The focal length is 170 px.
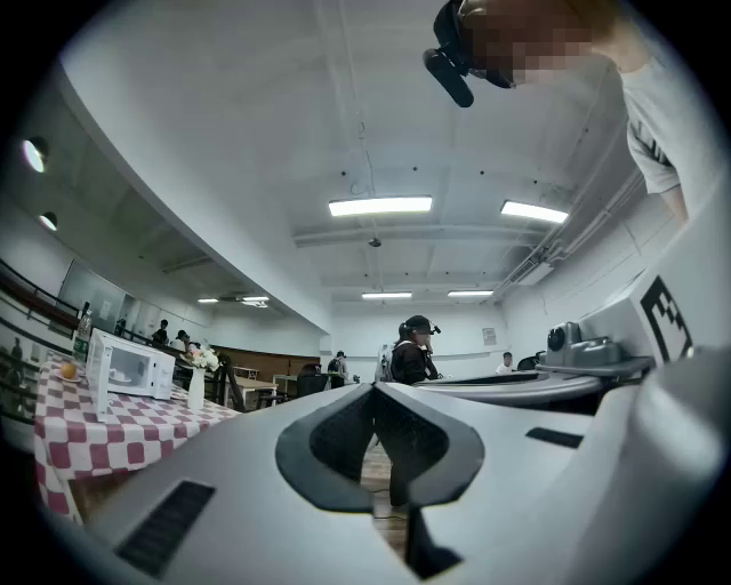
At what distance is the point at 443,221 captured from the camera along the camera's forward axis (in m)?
2.940

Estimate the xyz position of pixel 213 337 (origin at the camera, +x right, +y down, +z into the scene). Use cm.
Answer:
(-568.6, 152.9, 505.2)

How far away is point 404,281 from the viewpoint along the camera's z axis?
14.850 feet

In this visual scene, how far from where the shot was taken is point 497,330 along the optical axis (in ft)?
15.918

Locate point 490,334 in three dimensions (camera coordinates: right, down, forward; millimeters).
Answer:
(3973, 1227, 4836)

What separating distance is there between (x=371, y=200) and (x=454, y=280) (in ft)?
11.379

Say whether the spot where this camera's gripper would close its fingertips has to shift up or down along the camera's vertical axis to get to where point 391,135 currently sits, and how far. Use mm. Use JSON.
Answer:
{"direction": "up", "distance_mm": 2107}

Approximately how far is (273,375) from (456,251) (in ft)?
19.999

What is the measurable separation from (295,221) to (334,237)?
816 millimetres

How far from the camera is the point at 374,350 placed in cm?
495.9

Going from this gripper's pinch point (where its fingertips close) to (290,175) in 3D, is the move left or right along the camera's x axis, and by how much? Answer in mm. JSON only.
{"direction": "left", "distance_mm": 1182}

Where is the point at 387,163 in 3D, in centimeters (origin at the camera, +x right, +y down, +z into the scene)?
(28.9, -187.2, 209.0)

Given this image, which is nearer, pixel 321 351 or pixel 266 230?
pixel 266 230

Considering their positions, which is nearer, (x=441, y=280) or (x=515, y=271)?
(x=515, y=271)

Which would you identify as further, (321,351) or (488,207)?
(321,351)

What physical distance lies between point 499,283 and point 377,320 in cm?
366.0

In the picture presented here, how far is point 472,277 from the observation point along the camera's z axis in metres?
4.314

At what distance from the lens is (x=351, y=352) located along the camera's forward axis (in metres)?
4.979

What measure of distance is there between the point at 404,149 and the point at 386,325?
4.383 metres

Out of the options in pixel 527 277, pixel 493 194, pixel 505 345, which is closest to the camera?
pixel 493 194

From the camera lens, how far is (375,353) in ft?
16.143

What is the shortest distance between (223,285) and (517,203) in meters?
7.267

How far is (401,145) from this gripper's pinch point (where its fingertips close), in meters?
2.716

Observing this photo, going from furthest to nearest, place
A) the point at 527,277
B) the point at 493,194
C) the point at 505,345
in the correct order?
1. the point at 505,345
2. the point at 527,277
3. the point at 493,194

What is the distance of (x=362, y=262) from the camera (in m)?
4.040

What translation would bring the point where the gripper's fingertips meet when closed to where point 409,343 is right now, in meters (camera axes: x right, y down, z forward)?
(0.323, 0.318, 1.204)

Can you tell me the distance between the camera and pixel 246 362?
192.84 inches
